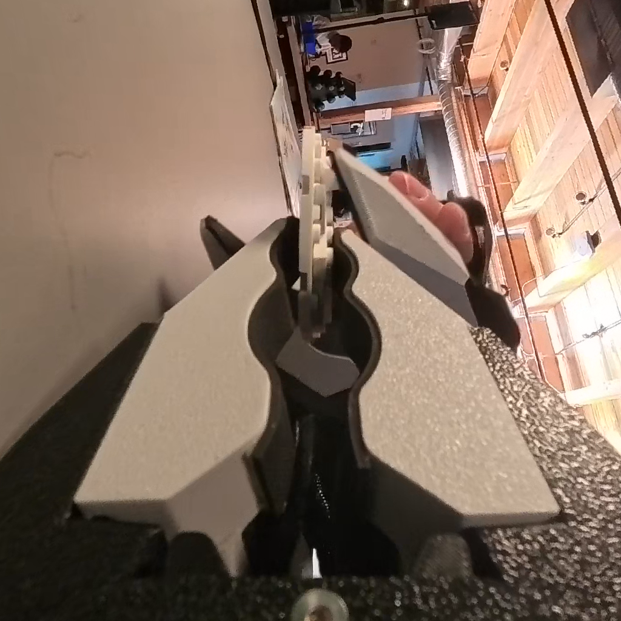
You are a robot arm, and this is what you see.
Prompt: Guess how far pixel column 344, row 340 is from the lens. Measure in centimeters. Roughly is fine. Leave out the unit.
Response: 11

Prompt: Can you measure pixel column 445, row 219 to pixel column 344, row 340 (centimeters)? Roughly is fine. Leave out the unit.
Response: 12

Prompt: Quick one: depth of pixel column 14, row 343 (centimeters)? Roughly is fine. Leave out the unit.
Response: 8

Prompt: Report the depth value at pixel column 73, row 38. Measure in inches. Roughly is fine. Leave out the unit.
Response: 4

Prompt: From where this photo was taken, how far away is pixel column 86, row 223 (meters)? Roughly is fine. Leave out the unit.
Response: 0.11

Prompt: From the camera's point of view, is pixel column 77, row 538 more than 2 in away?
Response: Yes

